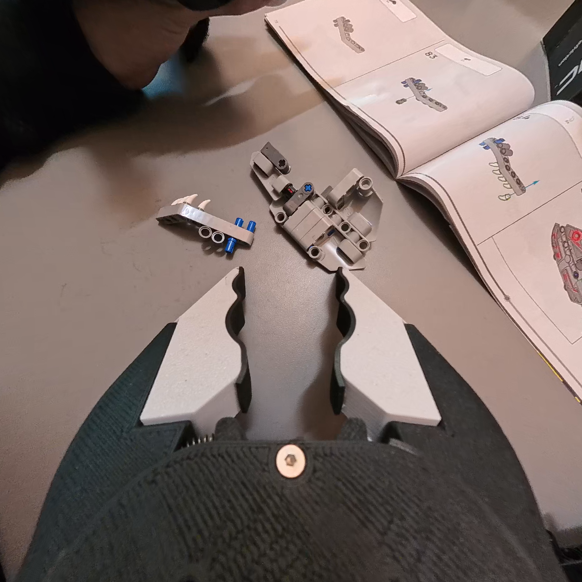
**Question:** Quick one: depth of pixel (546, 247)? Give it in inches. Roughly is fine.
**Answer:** approx. 6 inches

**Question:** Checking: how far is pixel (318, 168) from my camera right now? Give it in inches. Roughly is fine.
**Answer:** approx. 7 inches

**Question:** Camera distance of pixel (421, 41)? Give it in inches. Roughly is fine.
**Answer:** approx. 8 inches

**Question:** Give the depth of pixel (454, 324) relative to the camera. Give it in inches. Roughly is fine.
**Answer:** approx. 6 inches

